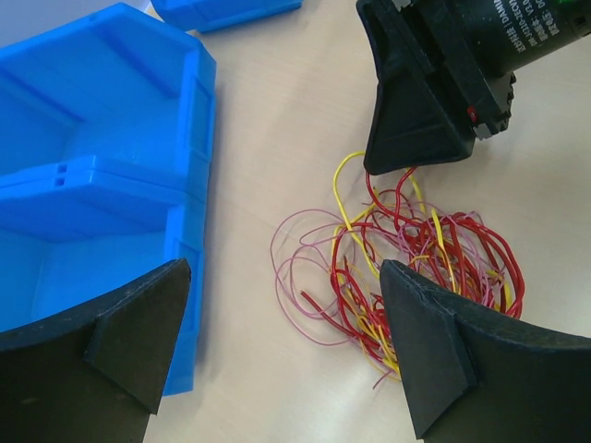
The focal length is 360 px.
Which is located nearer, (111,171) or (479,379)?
(479,379)

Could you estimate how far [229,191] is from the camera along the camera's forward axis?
1.120 ft

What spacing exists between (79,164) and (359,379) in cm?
25.2

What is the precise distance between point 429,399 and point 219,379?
0.234 metres

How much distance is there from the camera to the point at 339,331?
0.894 ft

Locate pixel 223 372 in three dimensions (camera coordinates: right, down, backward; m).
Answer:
(-0.062, 0.119, -0.295)

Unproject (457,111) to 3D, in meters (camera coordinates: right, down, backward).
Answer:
(0.086, -0.062, -0.194)

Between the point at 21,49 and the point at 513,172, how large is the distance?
43.2 centimetres

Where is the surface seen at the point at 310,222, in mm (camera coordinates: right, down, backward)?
(11, -3, -305)

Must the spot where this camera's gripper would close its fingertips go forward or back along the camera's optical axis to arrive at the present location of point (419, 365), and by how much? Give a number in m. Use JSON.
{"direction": "back", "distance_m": 0.045}

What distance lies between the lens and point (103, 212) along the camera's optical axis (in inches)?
11.89

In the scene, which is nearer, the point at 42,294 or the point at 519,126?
the point at 519,126

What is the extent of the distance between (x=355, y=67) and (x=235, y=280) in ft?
0.726

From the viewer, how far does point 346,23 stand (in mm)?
348

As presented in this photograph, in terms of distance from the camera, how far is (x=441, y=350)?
8.8 cm

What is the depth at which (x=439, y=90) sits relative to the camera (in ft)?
0.614

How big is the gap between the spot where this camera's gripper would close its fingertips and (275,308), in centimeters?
15.4

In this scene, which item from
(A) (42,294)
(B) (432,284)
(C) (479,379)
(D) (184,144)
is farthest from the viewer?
(A) (42,294)

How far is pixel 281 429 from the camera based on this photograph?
0.267m

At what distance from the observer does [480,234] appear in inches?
9.84

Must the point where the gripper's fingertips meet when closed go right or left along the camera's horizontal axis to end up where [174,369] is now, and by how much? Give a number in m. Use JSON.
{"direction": "left", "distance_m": 0.084}

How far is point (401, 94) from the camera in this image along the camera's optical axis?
20.5 cm

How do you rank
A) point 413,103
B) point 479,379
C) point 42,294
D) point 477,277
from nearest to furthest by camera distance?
1. point 479,379
2. point 413,103
3. point 477,277
4. point 42,294

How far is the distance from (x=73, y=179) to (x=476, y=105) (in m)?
0.260

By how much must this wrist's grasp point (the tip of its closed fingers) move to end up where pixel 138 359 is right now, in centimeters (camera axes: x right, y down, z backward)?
(-4.0, 2.2, 4.5)

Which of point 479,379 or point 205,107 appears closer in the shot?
point 479,379

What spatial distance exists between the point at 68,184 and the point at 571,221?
1.140 feet
